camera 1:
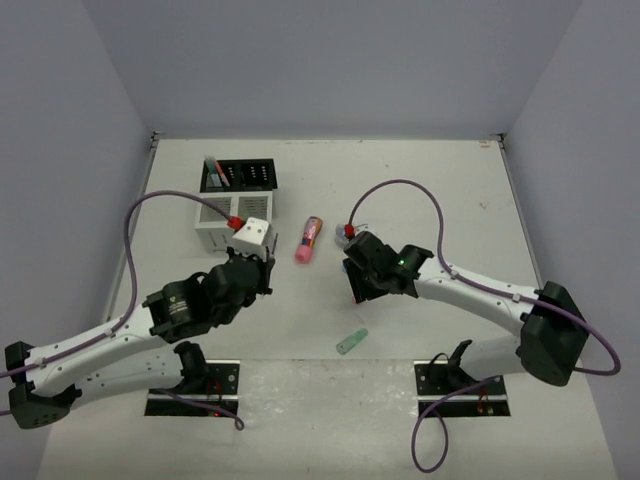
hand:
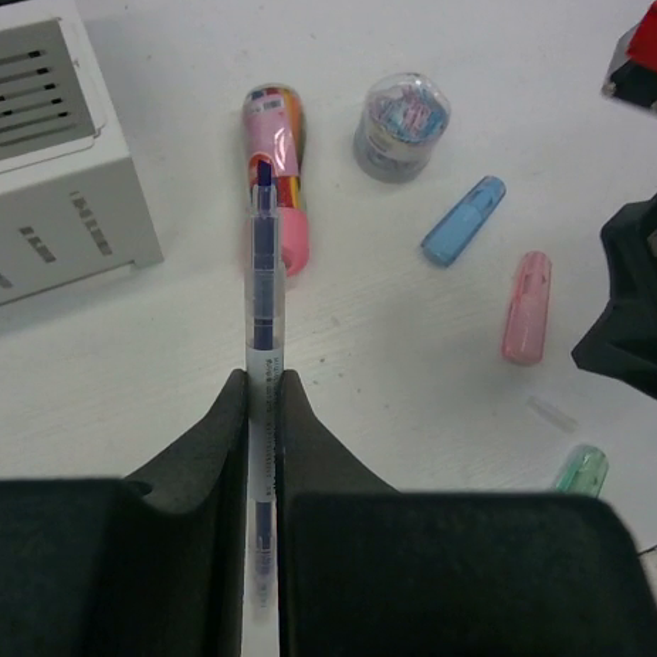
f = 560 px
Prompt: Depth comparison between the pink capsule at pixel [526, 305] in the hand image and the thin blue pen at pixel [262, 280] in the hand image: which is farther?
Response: The pink capsule.

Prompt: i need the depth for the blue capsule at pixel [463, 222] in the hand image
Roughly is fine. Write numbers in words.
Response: Forty centimetres.

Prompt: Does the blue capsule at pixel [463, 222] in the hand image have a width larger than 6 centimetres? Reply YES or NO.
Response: NO.

